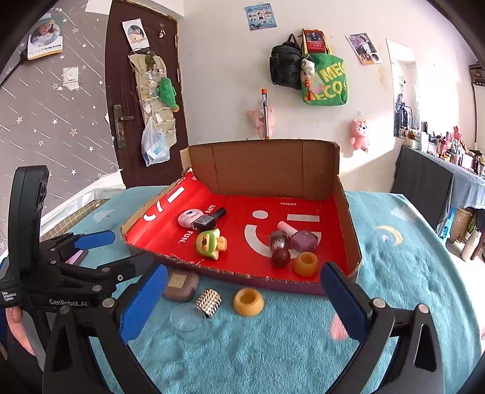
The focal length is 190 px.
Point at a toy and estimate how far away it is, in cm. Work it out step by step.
Location: (209, 242)
Edges: (199, 253), (222, 236)
Span in pixels = √((222 - 199)² + (253 - 236)²) = 29 px
Real span ≈ 4.4 cm
Depth = focal length · real span / span in pixels = 190 · 4.4 / 29 = 28.8 cm
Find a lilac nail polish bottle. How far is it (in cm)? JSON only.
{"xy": [303, 241], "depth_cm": 27.0}
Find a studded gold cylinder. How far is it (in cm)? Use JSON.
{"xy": [209, 300], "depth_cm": 19.7}
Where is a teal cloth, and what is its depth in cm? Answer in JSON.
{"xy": [283, 349], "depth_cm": 15.2}
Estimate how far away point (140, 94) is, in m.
0.86
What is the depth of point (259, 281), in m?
0.20
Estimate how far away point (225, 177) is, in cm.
45.6
